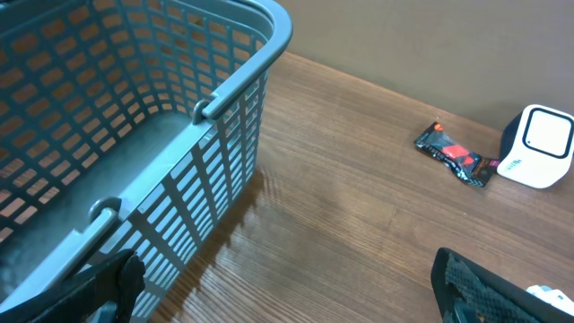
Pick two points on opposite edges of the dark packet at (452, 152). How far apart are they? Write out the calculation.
Real size ≈ 13.8 cm
Edge pixels: (422, 134), (489, 176)
Apparent size = √((489 − 422)² + (176 − 134)²) = 79 px
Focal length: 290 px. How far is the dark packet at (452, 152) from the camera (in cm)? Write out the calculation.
Distance = focal length × real size ÷ apparent size = 290 × 13.8 ÷ 79 = 50.7 cm
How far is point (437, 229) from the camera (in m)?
0.47
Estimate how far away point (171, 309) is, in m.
0.39
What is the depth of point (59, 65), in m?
0.37
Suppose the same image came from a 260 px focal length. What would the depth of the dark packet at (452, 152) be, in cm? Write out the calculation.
Distance = focal length × real size ÷ apparent size = 260 × 13.8 ÷ 79 = 45.4 cm
